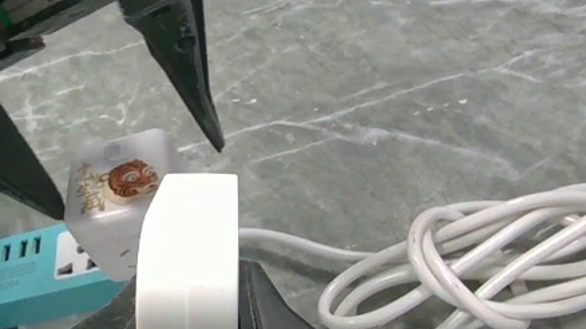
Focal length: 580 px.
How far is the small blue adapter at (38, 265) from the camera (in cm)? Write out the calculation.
True size ≈ 5.7 cm
Edges: (31, 231), (49, 319)
Apparent size = √((49 − 31)² + (319 − 231)²) = 90 px
Depth = focal length × true size ÷ apparent size = 580 × 5.7 ÷ 90 = 36.7 cm
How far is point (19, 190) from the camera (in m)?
0.275
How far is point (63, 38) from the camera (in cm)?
54.4
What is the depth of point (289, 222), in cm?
36.1
